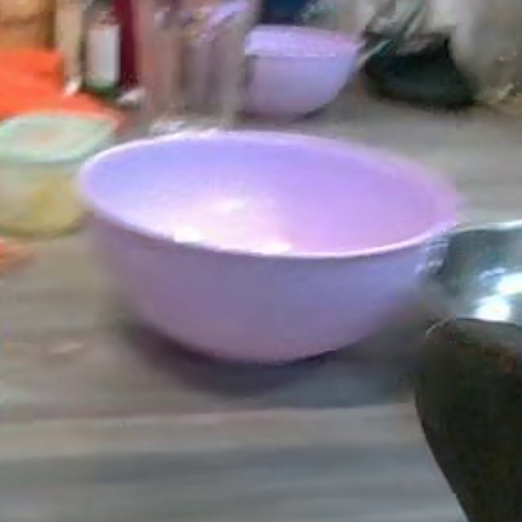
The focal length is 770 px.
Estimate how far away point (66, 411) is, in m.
0.259
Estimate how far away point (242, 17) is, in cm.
46.1
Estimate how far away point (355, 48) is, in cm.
66.0
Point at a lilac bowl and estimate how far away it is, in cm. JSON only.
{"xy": [257, 215], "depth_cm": 35.0}
